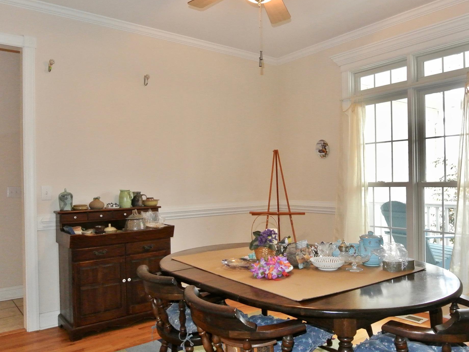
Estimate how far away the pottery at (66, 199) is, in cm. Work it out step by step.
Edges: (64, 187), (64, 210)
True size: about 18.7 cm
Size in the image = 210 - 187 = 23 px
Focal length: about 380 px
Distance = focal length * true size / size in the image = 380 * 18.7 / 23 = 309.0 cm
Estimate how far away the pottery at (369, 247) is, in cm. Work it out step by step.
Edges: (370, 231), (370, 266)
True size: about 20.6 cm
Size in the image = 266 - 231 = 35 px
Distance = focal length * true size / size in the image = 380 * 20.6 / 35 = 223.7 cm
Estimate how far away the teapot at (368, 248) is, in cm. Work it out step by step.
Edges: (370, 231), (370, 266)
True size: about 20.6 cm
Size in the image = 266 - 231 = 35 px
Distance = focal length * true size / size in the image = 380 * 20.6 / 35 = 223.7 cm
